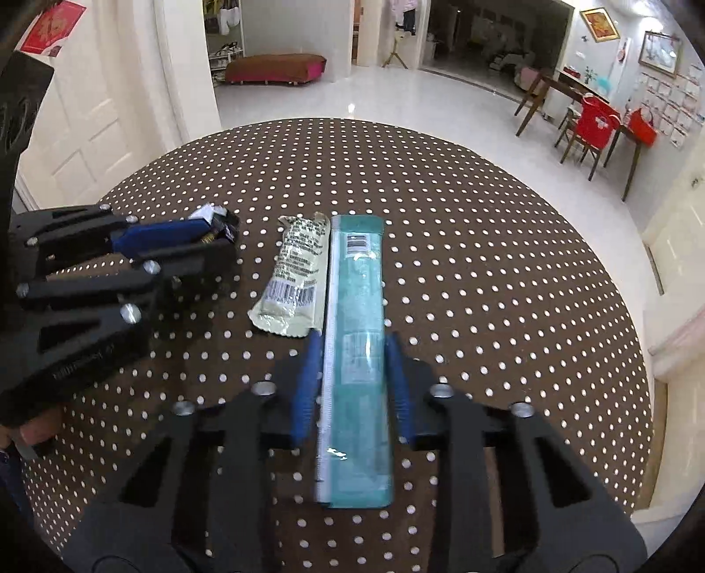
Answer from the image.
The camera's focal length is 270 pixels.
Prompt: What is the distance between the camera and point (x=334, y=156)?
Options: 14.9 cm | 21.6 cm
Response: 21.6 cm

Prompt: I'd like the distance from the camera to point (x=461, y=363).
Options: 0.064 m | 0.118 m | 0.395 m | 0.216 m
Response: 0.118 m

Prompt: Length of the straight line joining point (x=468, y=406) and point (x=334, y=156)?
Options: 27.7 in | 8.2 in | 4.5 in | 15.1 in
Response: 8.2 in

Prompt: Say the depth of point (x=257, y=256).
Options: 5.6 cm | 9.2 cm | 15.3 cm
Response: 15.3 cm

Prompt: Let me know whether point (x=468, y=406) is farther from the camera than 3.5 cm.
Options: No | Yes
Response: Yes

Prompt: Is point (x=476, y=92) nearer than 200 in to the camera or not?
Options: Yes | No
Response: Yes

